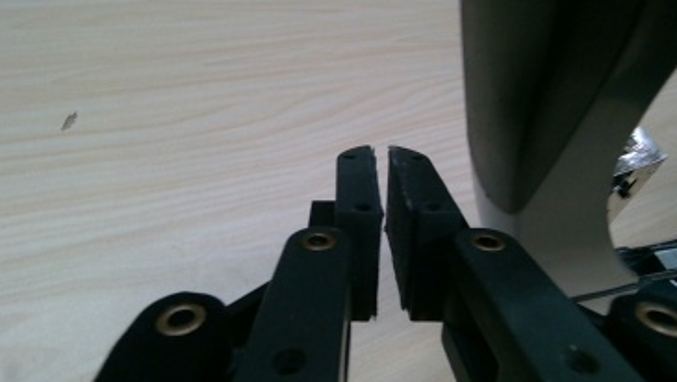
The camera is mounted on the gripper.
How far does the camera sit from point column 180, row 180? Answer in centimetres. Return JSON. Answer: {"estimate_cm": 24.5}
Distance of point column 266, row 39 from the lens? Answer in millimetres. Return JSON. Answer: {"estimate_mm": 341}
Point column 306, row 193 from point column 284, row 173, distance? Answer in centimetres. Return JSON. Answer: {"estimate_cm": 2.1}
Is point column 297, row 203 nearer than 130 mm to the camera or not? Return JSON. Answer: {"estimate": false}
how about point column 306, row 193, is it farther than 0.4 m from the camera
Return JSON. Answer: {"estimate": false}
